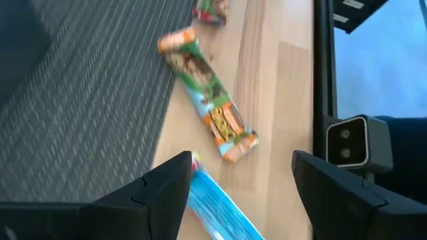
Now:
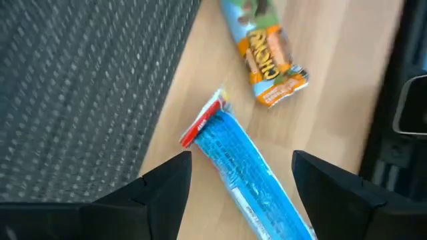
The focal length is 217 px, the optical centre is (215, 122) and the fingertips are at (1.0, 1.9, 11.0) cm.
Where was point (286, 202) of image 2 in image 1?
[258, 237]
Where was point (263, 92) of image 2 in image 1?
[227, 151]
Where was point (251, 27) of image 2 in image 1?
[211, 106]
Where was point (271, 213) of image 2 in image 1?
out of view
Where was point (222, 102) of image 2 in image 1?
[196, 163]
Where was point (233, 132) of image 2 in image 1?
[208, 185]
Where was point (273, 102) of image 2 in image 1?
[235, 158]
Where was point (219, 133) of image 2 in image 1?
[197, 188]
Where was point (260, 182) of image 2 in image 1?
[234, 223]
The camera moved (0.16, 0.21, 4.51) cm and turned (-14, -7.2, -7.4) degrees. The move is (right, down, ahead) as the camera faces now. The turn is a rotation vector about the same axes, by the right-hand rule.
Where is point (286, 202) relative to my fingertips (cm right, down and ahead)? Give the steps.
In image 1: (258, 237)
Lens distortion: small
Without the rotation = (258, 237) rotated by (14, 7.2, 7.4) degrees = (271, 184)
Shift in y = 184 - 202 = -18 px
Pixels from centre = 184 - 122 = 62 px
Depth = (focal length · move down - pixels from centre · move ahead) / shift = (217 · 0.21 - 62 · 4.51) / (-18) = (45.57 - 279.62) / (-18) = -234.05 / (-18) = 13.0 cm
Right of the camera = (x - centre x) · depth / focal length = (286 - 215) · 13.0 / 217 = 4.3 cm
Down from the camera = (y - centre y) · depth / focal length = (202 - 122) · 13.0 / 217 = 4.8 cm
Offset = (right, down, depth) - fingertips = (4.3, 4.8, 13.0) - (1.0, 1.9, 11.0) = (3.3, 2.9, 2.0) cm
If I closed now, would that point be between the fingertips? no
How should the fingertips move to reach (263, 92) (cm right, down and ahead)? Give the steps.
In image 1: (227, 151)
Lens distortion: small
Without the rotation = (227, 151) rotated by (14, 7.2, 7.4) degrees = (254, 101)
Shift in x = 254 - 263 = -9 px, too small to triangulate
Depth by eye ≈ 14.3 cm
Right of the camera = (x - centre x) · depth / focal length = (263 - 215) · 14.3 / 217 = 3.2 cm
Down from the camera = (y - centre y) · depth / focal length = (92 - 122) · 14.3 / 217 = -2.0 cm
Offset = (right, down, depth) - fingertips = (3.2, -2.0, 14.3) - (1.0, 1.9, 11.0) = (2.2, -3.9, 3.3) cm
If I closed now, would that point be between the fingertips? no
